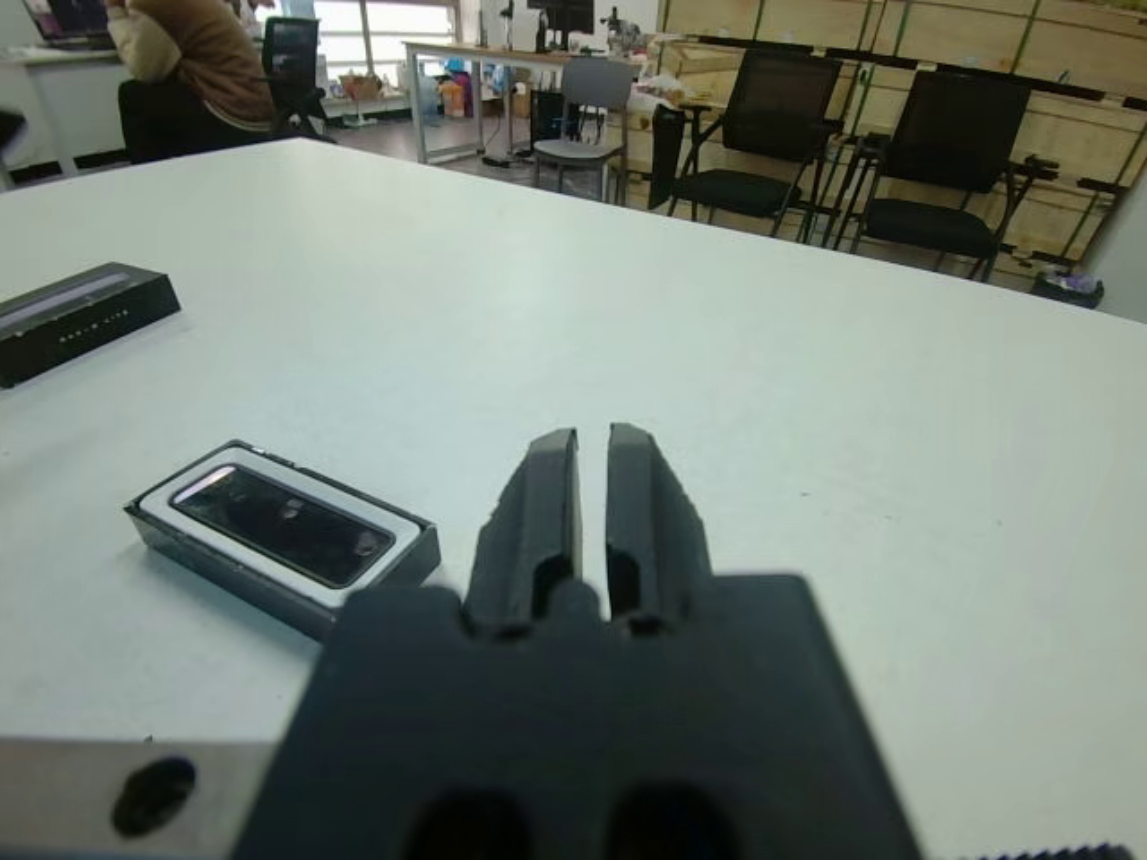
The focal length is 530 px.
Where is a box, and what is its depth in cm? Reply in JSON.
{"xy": [162, 522], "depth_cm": 19.0}
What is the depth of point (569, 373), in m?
0.338
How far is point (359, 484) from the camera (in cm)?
24.2
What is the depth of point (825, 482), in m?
0.267
